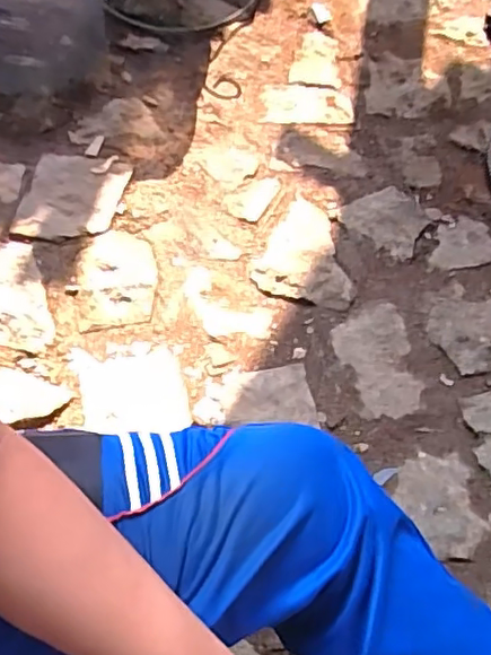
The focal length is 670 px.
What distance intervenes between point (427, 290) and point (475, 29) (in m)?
0.63

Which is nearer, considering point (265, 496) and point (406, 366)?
point (265, 496)

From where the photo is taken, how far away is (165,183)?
114.3 cm

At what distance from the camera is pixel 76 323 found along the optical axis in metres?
0.99

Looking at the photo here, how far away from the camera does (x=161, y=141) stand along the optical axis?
1.18 m

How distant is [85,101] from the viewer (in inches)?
46.96

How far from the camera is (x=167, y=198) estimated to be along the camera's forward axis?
3.696 feet

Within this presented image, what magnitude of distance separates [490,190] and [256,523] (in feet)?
2.83

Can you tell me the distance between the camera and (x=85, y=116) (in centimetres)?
117.3

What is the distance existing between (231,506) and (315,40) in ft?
3.59

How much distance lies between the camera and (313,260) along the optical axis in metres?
1.07

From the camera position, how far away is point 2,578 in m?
0.41

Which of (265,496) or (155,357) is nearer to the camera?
(265,496)

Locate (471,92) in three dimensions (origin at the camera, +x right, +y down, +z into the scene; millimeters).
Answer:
(420, -434, 1303)

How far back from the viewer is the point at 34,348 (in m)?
0.95

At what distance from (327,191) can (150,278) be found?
34.6 cm

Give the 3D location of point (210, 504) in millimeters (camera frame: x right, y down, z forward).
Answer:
(-28, 140, 516)

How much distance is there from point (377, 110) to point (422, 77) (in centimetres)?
12.4

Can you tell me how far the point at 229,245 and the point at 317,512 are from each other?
0.62 meters

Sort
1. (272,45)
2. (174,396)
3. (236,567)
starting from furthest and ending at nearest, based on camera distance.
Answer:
(272,45) > (174,396) > (236,567)

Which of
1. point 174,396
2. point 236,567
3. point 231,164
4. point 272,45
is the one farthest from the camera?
point 272,45

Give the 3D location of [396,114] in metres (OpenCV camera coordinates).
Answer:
(0.272, -0.380, 1.258)
